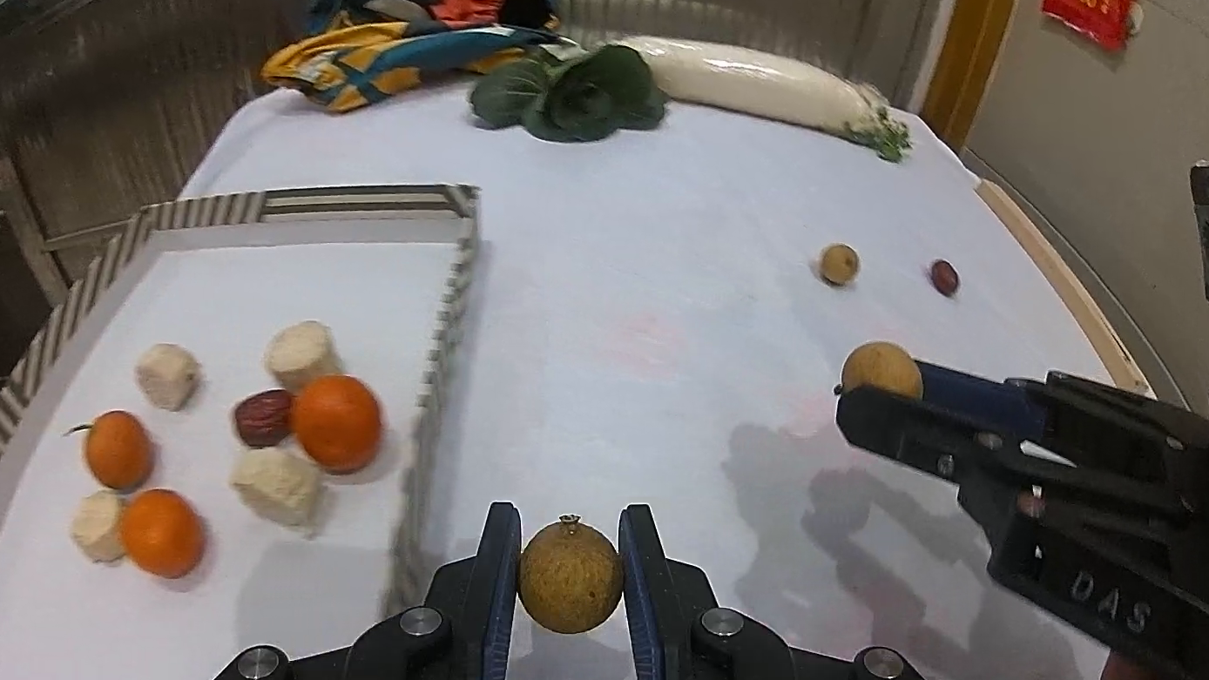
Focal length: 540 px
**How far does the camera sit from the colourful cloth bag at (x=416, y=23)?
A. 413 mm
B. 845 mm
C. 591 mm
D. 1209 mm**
A. 413 mm

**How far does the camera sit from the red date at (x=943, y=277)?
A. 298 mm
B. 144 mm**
A. 298 mm

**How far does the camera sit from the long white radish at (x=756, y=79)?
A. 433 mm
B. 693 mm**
A. 433 mm

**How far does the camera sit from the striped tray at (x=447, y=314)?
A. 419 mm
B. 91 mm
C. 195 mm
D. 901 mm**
C. 195 mm

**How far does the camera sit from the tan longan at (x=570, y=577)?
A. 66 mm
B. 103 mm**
B. 103 mm

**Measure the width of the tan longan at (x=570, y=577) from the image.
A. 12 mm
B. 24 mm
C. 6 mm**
B. 24 mm

